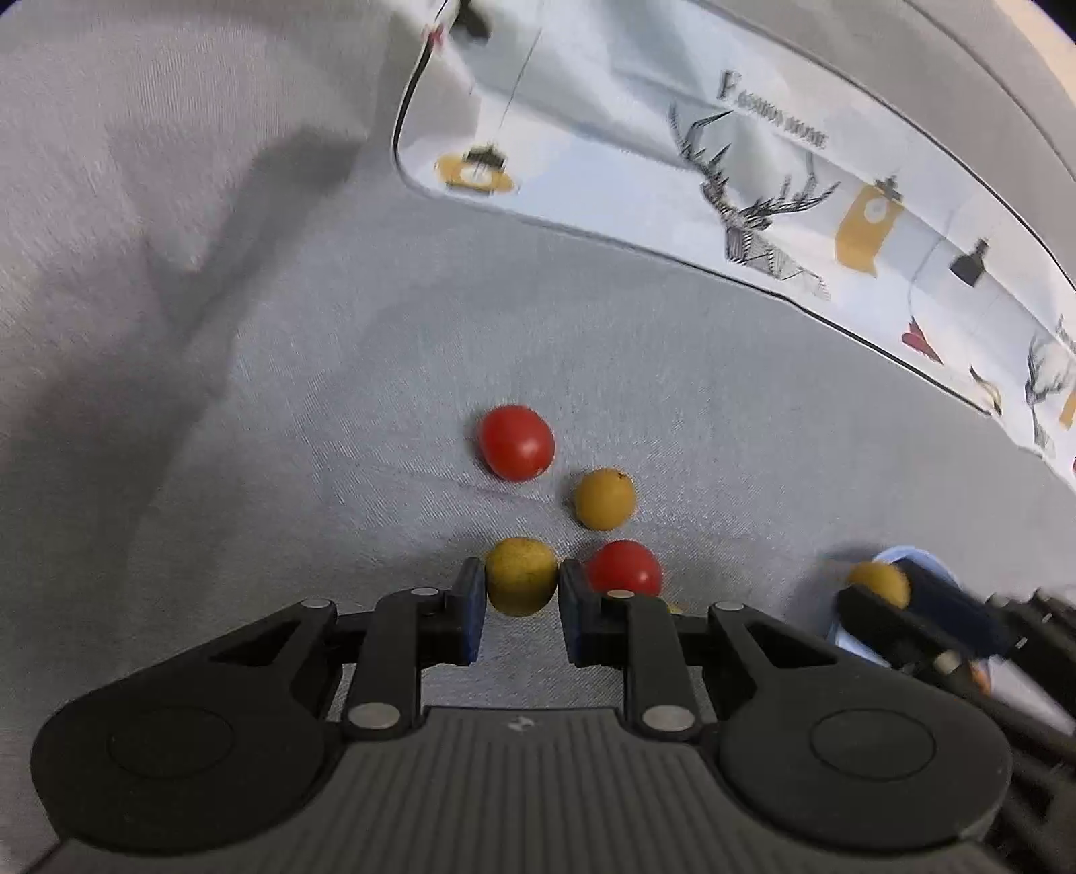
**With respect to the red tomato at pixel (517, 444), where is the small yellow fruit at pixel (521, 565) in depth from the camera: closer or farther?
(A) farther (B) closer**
B

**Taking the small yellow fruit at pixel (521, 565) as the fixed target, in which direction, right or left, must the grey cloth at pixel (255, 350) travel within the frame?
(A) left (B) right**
B

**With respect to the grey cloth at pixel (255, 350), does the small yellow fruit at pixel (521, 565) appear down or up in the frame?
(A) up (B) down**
B

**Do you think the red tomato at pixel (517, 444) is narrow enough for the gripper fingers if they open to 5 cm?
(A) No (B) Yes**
B

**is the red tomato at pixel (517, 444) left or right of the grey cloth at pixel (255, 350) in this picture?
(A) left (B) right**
B

